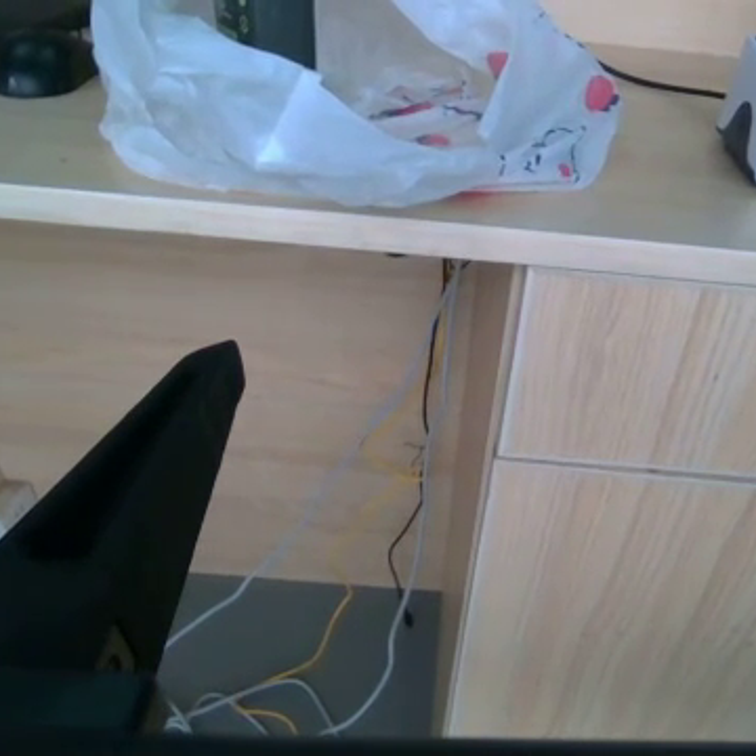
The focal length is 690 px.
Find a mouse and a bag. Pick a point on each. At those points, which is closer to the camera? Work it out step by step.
Mouse: at (40, 61), depth ≈ 41.8 cm
Bag: at (456, 101), depth ≈ 46.0 cm
Compare the depths: 41.8 < 46.0
Closer to the camera: mouse
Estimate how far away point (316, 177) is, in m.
0.268
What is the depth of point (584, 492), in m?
0.443
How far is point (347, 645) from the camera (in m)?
1.097
